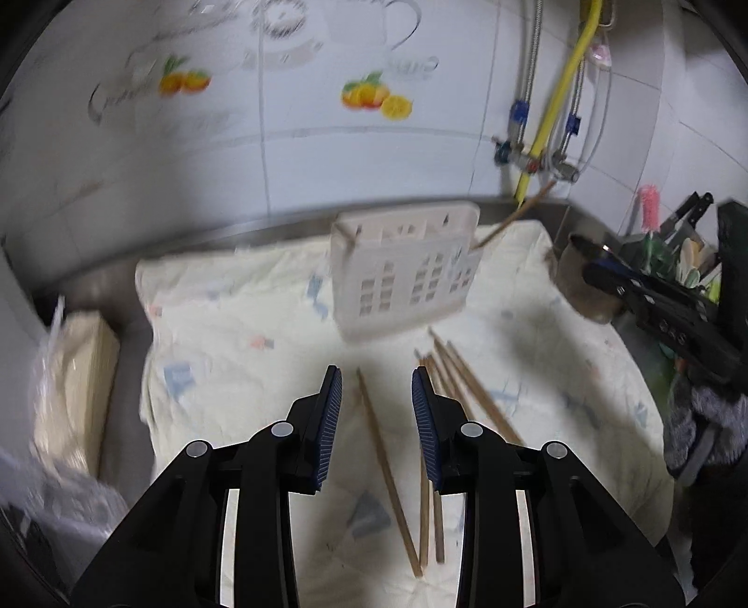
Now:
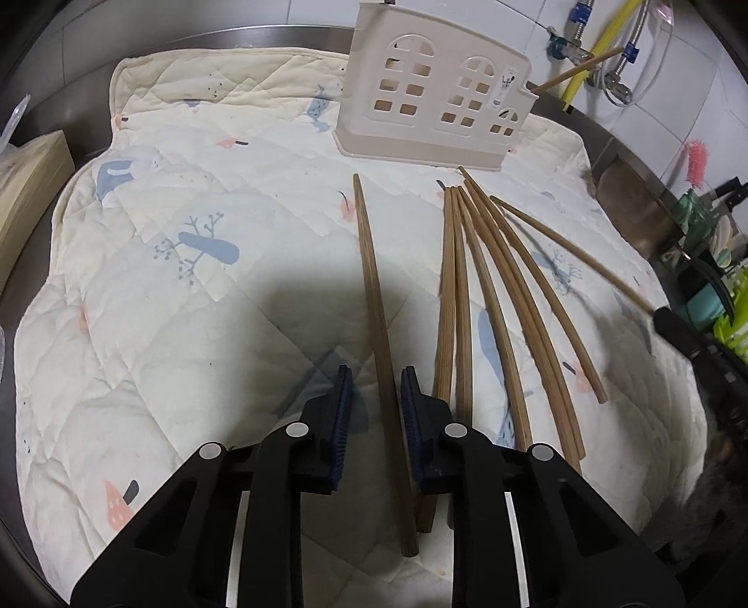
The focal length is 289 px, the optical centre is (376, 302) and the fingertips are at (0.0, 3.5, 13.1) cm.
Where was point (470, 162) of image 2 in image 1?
[439, 314]
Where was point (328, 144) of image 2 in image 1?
[332, 332]
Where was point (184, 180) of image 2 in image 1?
[243, 387]
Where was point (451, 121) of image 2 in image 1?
[417, 301]
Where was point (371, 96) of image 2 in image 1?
[356, 307]
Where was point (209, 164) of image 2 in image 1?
[255, 371]
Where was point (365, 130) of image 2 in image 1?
[357, 325]
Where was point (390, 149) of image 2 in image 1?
[378, 332]
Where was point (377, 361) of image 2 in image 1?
[390, 493]
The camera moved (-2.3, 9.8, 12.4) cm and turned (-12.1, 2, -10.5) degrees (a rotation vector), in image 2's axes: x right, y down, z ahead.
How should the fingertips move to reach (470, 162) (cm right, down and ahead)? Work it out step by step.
In image 1: (439, 314)
Lens distortion: too large to triangulate
Estimated depth ≈ 26.6 cm
Right of the camera ≈ 9.8 cm
Down from the camera ≈ -14.7 cm
From the fingertips = (right, down, depth) - fingertips = (9.8, -14.7, 26.6) - (0.0, 3.5, 13.1) = (9.8, -18.2, 13.5) cm
Between the fingers? no
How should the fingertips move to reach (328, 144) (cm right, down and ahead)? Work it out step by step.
In image 1: (332, 332)
Lens distortion: too large to triangulate
Estimated depth ≈ 23.9 cm
Right of the camera ≈ -4.5 cm
Down from the camera ≈ -14.8 cm
From the fingertips = (right, down, depth) - fingertips = (-4.5, -14.8, 23.9) - (0.0, 3.5, 13.1) = (-4.5, -18.3, 10.8) cm
Between the fingers? no
